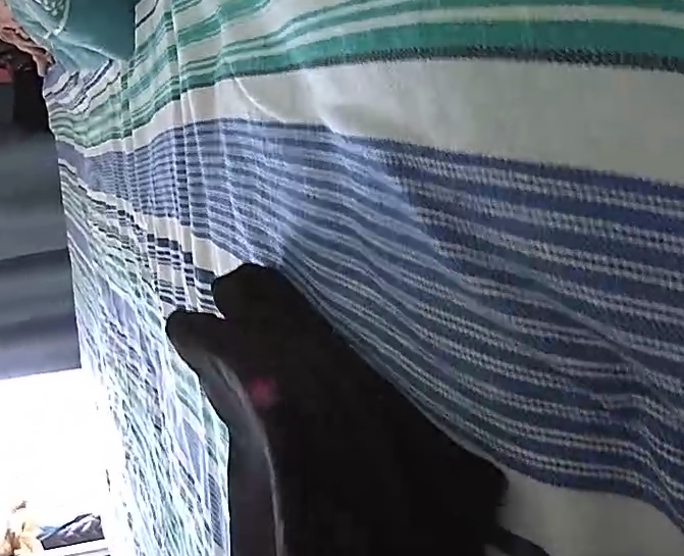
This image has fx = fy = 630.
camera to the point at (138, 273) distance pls About 63.7 centimeters.
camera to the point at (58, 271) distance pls About 236.2 centimeters.
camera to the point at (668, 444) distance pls About 8.5 centimeters.
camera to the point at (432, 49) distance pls About 10.6 centimeters.
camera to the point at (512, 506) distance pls About 11.5 centimeters.
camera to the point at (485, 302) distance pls About 11.3 centimeters.
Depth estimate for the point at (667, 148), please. About 7.7 centimeters.
